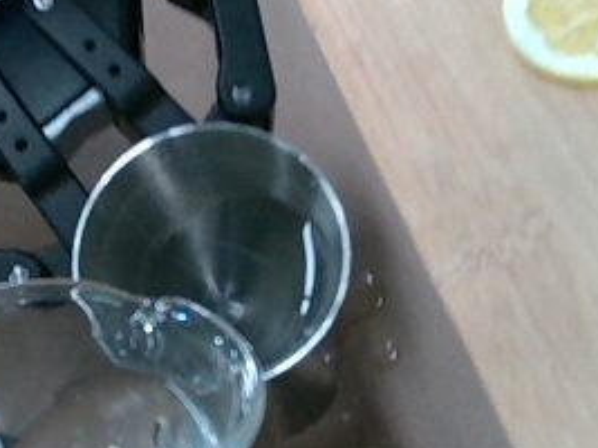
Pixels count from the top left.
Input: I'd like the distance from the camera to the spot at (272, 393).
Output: 9.6 inches
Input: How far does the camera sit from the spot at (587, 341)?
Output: 8.9 inches
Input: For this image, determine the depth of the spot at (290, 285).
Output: 7.4 inches
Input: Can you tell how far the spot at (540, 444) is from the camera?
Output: 8.7 inches
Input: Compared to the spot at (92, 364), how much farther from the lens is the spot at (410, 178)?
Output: 5.0 inches
